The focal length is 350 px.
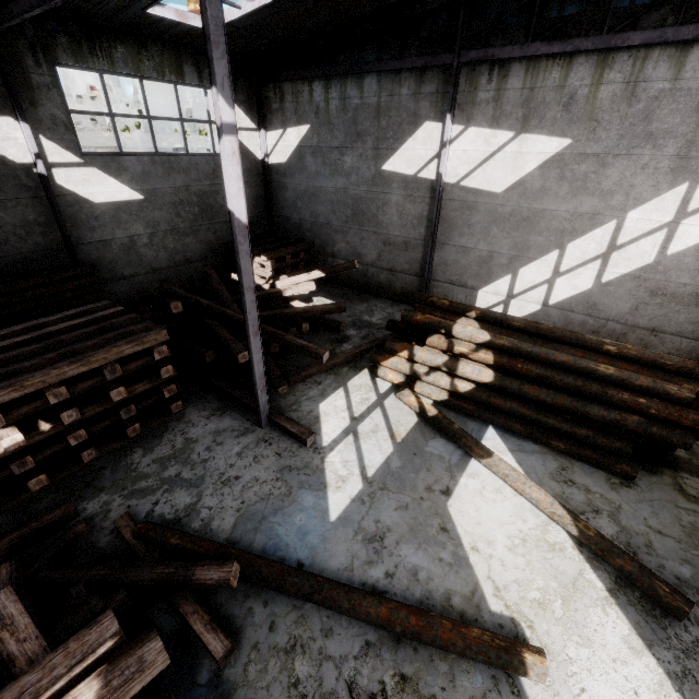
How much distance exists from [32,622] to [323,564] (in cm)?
320

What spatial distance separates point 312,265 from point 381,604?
12544 mm

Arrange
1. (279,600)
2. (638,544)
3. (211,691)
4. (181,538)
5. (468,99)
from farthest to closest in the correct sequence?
(468,99)
(638,544)
(181,538)
(279,600)
(211,691)

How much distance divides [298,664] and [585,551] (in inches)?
173

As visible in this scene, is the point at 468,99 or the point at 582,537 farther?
the point at 468,99

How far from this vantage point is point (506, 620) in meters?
4.48

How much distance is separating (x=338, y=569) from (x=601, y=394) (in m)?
5.57

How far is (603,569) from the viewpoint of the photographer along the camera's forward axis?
16.6 feet

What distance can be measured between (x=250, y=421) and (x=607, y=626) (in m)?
6.60

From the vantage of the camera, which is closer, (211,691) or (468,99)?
(211,691)

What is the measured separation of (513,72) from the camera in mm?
8867

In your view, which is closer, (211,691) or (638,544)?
(211,691)

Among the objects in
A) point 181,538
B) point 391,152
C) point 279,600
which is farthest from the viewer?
point 391,152

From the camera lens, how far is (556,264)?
32.8ft

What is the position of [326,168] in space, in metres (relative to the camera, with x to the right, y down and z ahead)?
(-0.88, -6.81, 13.16)

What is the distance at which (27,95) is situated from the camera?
8.65m

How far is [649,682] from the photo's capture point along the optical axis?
4000 mm

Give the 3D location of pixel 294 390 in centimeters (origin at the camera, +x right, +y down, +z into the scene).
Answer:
(-136, 101, 859)

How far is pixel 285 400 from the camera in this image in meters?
8.25

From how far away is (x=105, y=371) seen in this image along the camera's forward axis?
6027mm

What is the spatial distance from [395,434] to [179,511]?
13.8 ft

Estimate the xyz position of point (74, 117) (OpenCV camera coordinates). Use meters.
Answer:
(-43.84, -37.04, 55.78)

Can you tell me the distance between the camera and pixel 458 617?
450 centimetres
